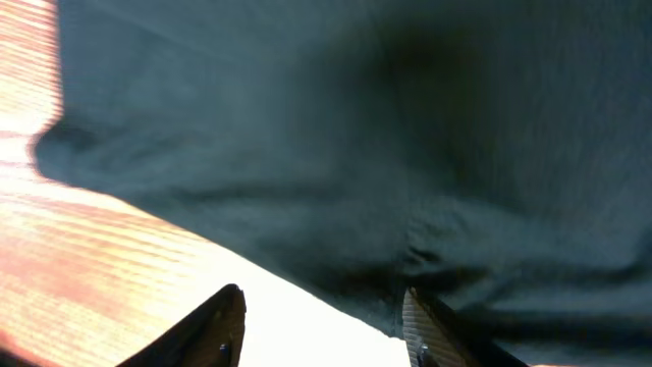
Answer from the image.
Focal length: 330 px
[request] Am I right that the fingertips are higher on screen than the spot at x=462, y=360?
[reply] yes
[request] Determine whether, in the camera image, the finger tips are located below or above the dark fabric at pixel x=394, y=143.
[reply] below
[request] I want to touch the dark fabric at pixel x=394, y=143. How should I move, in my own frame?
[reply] 2.7cm to the right, 3.2cm up, 5.0cm forward
